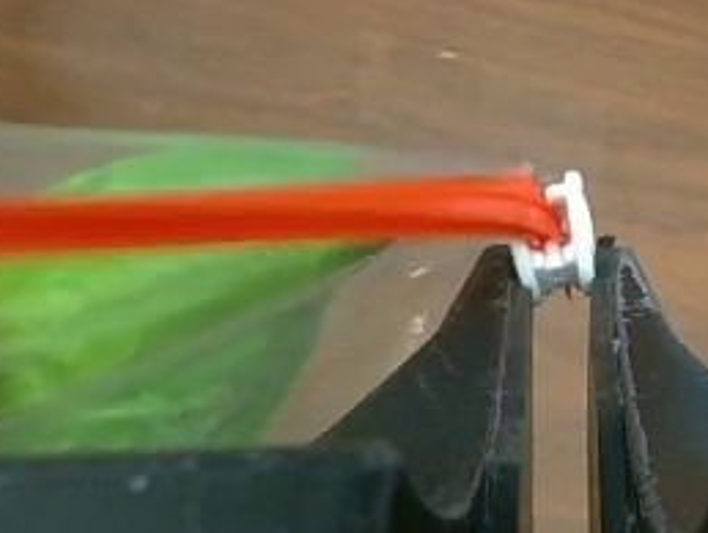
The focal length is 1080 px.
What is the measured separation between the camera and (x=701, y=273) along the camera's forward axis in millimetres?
402

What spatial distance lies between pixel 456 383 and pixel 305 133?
12.44 inches

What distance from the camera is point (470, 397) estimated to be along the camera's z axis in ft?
0.306

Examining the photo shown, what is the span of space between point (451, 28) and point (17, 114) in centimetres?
15.7

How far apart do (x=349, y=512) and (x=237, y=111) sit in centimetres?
37.7

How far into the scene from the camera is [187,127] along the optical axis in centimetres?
40.7

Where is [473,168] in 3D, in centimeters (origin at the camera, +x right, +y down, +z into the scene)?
(4.5, -3.6, 40.4)

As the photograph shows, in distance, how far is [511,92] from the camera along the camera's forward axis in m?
0.405

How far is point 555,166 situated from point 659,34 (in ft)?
0.222

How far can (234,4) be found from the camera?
0.408 metres

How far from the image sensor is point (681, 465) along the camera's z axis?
75 millimetres

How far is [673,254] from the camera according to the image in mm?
402

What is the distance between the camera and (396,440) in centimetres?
8.5

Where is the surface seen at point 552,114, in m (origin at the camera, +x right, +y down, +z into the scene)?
(0.075, -0.058, 0.405)

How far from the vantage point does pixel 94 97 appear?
16.04 inches

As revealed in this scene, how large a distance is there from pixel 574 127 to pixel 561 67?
0.95 inches

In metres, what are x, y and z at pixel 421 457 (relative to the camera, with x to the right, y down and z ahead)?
(0.005, 0.014, 0.081)

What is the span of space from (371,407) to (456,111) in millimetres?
322
